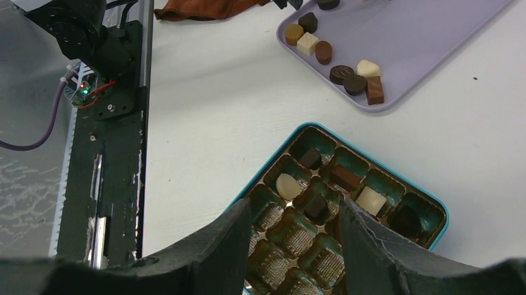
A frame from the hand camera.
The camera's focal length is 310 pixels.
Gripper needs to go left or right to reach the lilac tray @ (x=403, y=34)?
right
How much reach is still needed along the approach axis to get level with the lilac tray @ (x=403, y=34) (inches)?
13.4 inches
